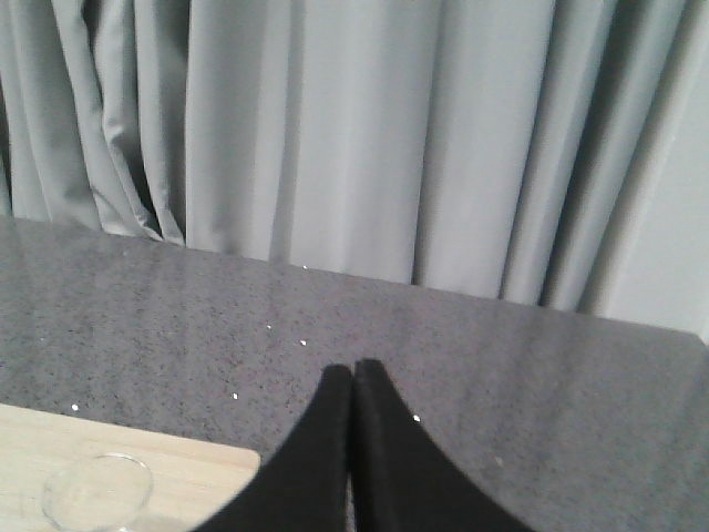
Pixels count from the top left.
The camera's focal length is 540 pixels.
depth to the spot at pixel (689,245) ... 63 cm
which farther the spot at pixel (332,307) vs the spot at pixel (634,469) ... the spot at pixel (332,307)
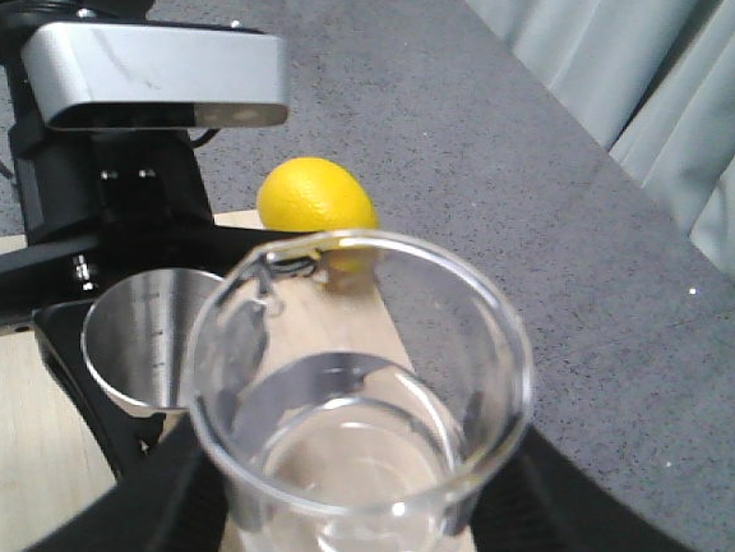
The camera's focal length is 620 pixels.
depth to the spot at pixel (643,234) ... 57 cm
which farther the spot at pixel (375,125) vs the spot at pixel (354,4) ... the spot at pixel (354,4)
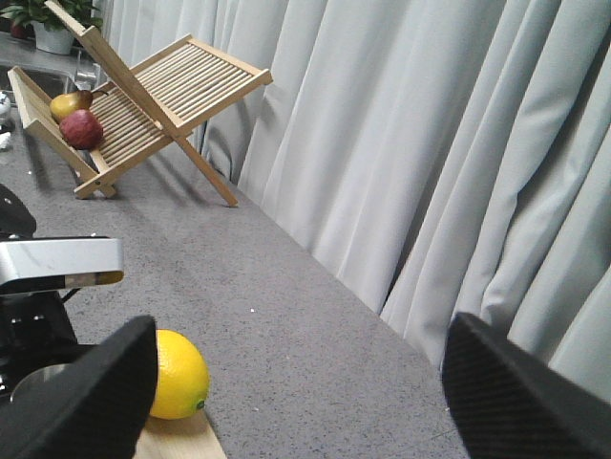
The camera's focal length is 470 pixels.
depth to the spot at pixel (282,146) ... 90 cm
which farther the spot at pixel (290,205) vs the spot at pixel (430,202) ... the spot at pixel (290,205)
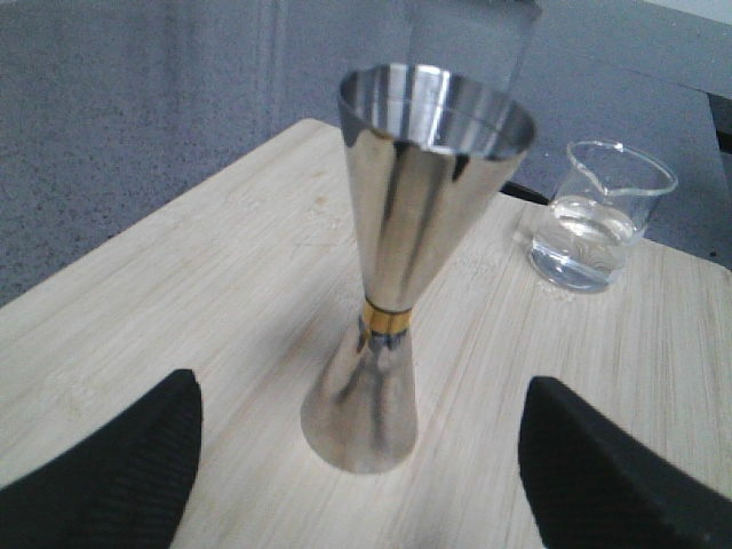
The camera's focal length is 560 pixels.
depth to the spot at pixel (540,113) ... 54 cm
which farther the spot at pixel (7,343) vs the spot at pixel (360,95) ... the spot at pixel (7,343)
